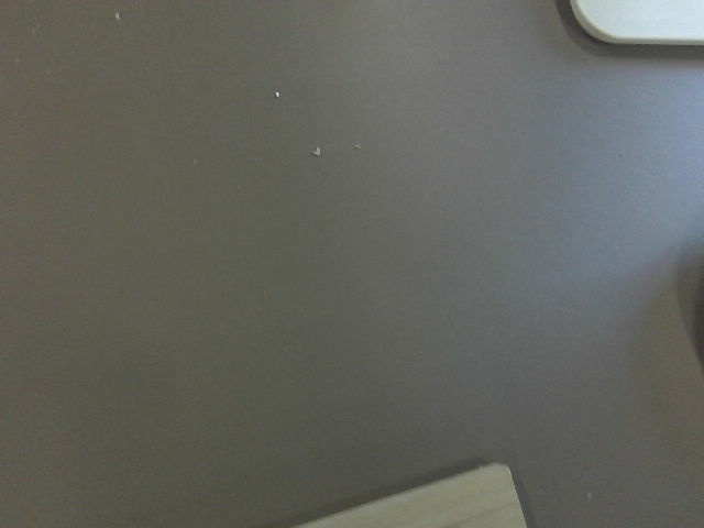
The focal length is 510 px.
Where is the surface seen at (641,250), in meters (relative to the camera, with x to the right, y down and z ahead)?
(0.209, -0.012, 0.369)

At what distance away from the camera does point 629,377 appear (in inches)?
13.39

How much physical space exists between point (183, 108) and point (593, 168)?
29.1cm

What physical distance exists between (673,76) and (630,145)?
3.49 inches

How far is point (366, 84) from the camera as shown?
1.157 feet

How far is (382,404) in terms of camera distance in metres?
0.299

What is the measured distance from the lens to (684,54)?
1.415ft

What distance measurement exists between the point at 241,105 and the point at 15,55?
13.5cm

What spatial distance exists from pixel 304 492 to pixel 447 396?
9.9 cm

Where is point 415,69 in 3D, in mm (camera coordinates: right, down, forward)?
(45, -141, 365)

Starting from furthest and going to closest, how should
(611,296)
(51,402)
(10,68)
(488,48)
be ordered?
(488,48) → (611,296) → (10,68) → (51,402)

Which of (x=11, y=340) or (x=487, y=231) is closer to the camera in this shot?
(x=11, y=340)

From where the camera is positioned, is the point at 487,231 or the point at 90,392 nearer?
the point at 90,392

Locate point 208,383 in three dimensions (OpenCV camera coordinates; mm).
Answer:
(-79, 64, 281)

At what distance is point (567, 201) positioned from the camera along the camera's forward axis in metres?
0.365

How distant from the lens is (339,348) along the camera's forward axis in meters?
0.302

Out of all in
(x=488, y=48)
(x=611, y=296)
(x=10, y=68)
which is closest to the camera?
(x=10, y=68)

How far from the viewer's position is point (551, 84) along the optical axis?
389 mm

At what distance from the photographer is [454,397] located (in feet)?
1.017

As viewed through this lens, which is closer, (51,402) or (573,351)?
(51,402)

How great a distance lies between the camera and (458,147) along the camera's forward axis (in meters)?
0.355

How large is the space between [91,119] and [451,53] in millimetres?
249

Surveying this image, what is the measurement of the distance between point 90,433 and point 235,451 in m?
0.074
